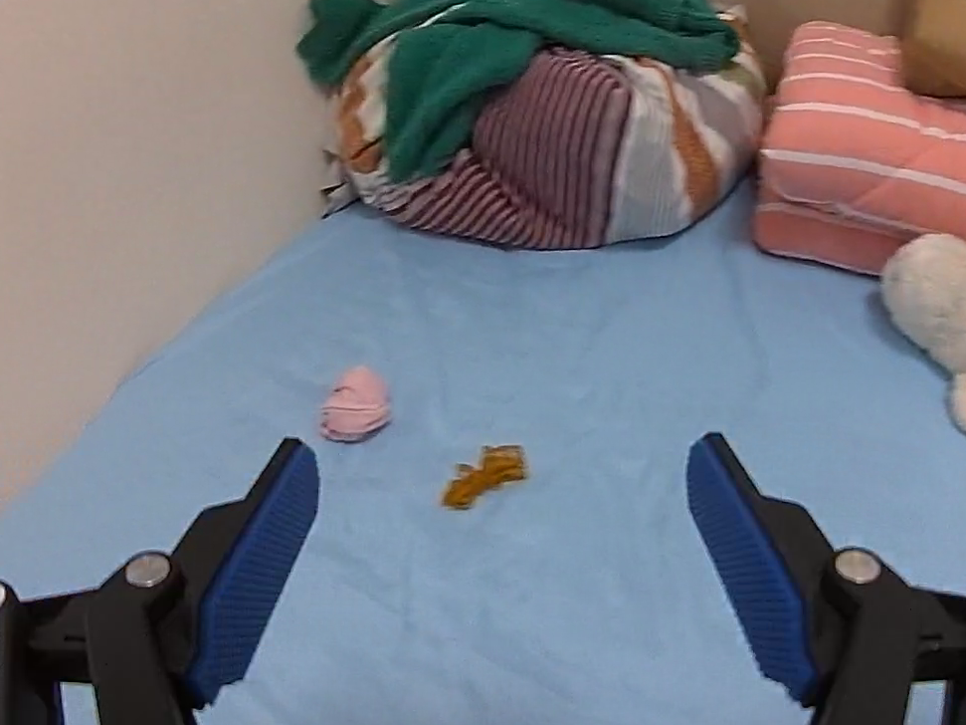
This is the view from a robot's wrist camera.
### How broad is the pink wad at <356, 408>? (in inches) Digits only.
3.0

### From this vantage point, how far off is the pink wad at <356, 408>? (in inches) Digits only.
20.7

